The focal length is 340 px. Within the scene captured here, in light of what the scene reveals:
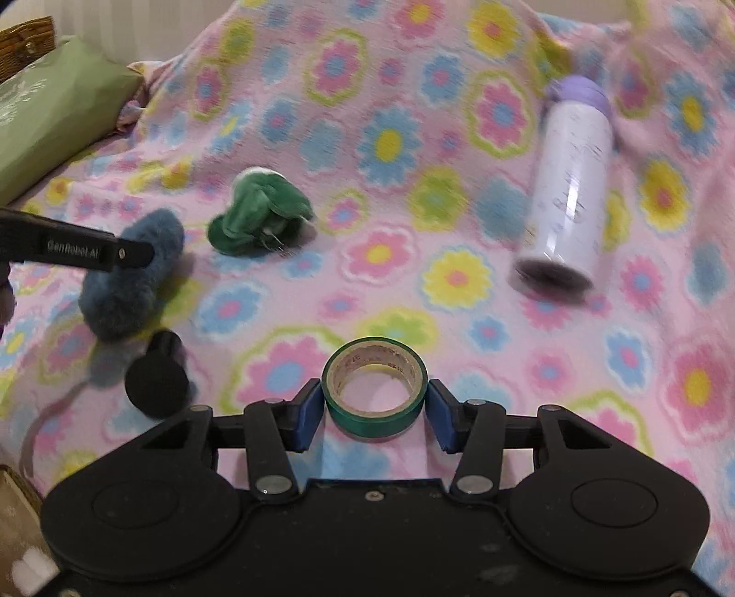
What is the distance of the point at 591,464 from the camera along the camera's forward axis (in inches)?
2.17

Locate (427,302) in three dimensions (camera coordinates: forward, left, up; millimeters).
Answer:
(232, -34, 1)

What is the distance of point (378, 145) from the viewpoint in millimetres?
287

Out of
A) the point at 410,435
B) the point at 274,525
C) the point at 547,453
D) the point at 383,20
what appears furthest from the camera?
the point at 383,20

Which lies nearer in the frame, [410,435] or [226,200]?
[410,435]

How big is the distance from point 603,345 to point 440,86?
0.791ft

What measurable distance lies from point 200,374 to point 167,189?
284mm

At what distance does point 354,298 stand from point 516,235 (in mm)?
140

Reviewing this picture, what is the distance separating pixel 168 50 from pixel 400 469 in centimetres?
63.2

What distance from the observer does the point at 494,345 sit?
20.1 cm

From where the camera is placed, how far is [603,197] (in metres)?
0.20

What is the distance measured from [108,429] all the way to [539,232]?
30.1 cm

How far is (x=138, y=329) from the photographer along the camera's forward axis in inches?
8.19

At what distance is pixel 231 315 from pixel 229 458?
0.380ft

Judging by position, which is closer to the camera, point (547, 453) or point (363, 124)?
point (547, 453)

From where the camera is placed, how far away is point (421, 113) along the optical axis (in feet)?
0.86

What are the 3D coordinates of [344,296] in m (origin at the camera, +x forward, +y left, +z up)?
(0.237, 0.022, 0.004)

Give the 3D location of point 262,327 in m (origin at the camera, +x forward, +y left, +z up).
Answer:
(0.214, 0.075, -0.016)

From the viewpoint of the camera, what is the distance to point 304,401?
0.361 ft

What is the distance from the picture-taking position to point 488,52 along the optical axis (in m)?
0.23

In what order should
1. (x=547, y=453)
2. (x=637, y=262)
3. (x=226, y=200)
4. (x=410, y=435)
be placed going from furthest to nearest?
(x=226, y=200)
(x=637, y=262)
(x=410, y=435)
(x=547, y=453)

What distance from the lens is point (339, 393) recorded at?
0.15m

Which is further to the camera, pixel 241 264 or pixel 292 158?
pixel 292 158
